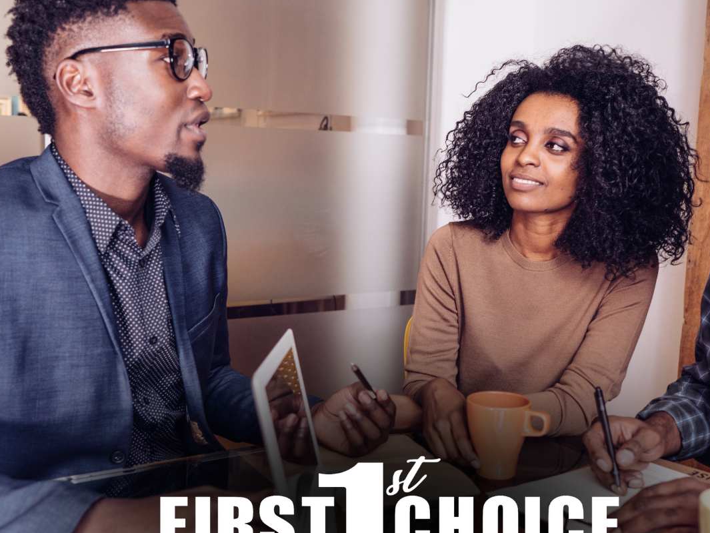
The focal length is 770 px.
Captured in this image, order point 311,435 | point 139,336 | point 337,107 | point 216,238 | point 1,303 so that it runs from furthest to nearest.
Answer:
point 337,107 → point 216,238 → point 139,336 → point 1,303 → point 311,435

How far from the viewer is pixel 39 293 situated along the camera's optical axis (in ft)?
4.38

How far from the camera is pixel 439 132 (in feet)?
11.5

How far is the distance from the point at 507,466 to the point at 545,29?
285cm

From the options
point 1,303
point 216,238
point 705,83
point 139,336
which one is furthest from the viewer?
point 705,83

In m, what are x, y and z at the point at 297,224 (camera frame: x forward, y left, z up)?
(3.20, 0.24, 0.17)

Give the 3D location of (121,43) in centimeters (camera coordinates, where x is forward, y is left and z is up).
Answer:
(157, 47, 45)

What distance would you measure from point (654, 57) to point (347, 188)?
1359 millimetres

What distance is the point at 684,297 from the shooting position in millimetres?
2868

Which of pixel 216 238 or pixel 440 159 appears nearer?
pixel 216 238

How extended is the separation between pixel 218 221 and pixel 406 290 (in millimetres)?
1841

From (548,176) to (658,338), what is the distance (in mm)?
1522

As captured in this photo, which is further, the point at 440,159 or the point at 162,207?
the point at 440,159

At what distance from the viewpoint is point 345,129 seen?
10.8 feet

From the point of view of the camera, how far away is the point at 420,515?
1046mm

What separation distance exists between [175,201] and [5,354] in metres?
0.60

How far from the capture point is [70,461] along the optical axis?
1378 mm

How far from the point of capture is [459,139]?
239cm

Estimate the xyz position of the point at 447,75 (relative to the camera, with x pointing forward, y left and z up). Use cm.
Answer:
(347, -42, 87)

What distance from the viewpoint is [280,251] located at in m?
3.17

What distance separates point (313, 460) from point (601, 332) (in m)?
0.98

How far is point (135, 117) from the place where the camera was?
5.23 feet

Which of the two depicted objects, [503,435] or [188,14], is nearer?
[503,435]
